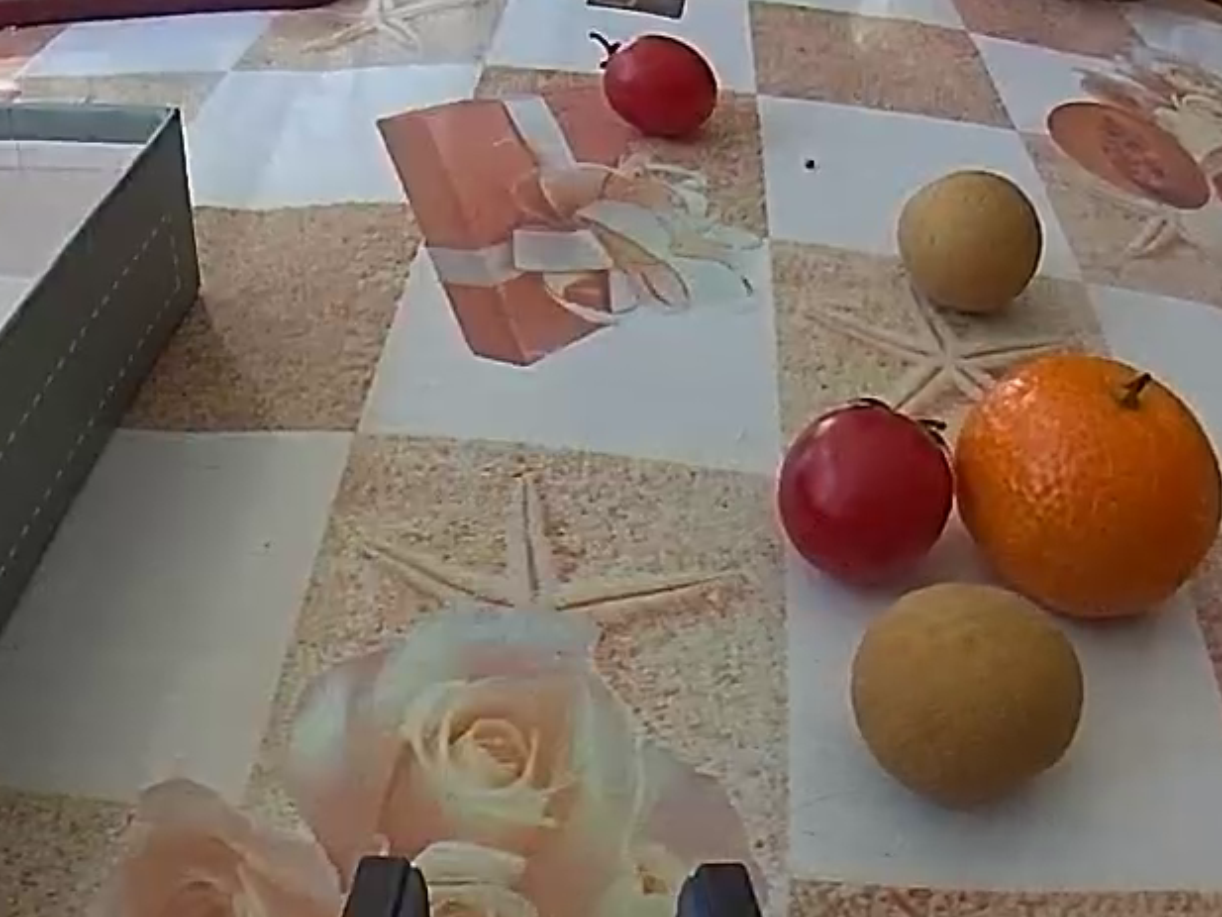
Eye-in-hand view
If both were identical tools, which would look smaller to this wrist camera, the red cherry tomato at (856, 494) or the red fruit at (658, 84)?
the red fruit
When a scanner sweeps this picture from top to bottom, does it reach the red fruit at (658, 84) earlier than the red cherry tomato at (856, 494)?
yes
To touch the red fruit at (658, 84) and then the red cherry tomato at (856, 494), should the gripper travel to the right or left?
right
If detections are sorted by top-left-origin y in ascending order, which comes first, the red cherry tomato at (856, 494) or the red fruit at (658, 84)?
the red fruit
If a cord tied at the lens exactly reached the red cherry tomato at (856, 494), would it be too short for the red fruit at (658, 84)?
yes
